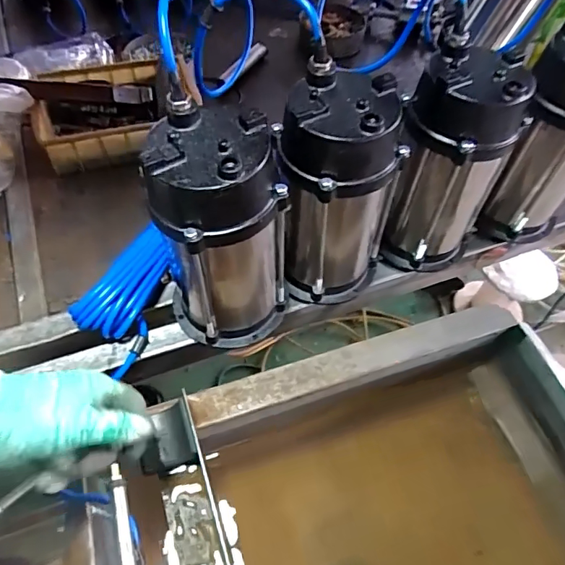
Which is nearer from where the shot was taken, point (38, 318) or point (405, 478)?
point (38, 318)

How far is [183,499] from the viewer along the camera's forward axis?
48.7 cm

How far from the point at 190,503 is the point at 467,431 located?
43.3cm

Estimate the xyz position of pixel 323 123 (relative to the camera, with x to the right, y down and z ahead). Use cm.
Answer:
(3.7, -14.3, 44.0)

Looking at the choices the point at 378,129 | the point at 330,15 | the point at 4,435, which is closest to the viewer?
the point at 4,435

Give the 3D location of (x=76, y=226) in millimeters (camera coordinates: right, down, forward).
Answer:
(-289, -79, 684)

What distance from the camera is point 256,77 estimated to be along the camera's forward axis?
90.7cm

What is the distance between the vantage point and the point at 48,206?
700 millimetres

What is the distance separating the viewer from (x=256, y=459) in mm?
668

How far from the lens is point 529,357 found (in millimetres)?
617

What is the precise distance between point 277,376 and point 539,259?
108.1 cm

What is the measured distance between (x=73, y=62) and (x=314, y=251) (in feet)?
1.99

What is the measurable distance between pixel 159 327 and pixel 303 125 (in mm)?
304

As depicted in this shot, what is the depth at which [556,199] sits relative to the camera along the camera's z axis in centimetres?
63.0

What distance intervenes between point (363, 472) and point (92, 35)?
86.2 cm

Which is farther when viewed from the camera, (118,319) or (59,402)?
(118,319)

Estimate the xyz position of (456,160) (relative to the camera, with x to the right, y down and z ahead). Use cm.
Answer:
(18.1, -12.6, 50.3)

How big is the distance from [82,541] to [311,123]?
0.45 meters

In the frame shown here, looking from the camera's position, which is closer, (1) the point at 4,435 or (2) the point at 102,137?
(1) the point at 4,435

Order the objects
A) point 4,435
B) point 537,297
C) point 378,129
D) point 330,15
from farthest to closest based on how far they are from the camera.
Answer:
point 537,297 > point 330,15 > point 378,129 > point 4,435

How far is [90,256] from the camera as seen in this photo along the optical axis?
25.64 inches

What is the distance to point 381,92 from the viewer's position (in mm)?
468

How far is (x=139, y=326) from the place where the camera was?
581mm
